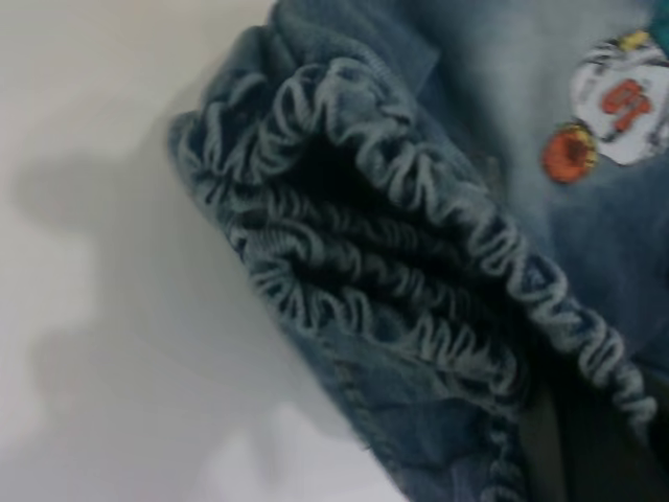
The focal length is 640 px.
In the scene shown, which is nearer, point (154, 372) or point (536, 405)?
point (536, 405)

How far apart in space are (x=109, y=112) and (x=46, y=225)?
0.055m

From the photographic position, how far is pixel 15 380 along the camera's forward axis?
0.266 meters

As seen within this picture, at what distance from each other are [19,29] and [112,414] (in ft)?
0.544

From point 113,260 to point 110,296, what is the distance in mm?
15

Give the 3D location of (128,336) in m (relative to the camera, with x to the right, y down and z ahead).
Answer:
(-0.092, 0.033, 0.278)

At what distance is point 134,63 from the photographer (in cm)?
28.1

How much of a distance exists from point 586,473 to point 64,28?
0.886 feet

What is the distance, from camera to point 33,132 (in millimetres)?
269

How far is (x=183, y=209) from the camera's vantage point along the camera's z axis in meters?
0.286

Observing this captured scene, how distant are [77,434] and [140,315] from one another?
0.182 ft

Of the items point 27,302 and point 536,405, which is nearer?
point 536,405

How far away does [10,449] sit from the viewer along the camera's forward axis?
10.43 inches

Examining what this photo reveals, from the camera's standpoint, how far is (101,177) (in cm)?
27.6

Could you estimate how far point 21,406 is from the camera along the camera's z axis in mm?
266

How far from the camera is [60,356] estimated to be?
0.271m

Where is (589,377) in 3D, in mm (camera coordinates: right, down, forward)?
(44, 21, 115)

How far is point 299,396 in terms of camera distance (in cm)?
30.0

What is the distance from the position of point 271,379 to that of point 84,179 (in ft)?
0.393

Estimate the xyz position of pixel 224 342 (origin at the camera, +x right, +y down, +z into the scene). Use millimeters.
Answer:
(-53, 38, 289)
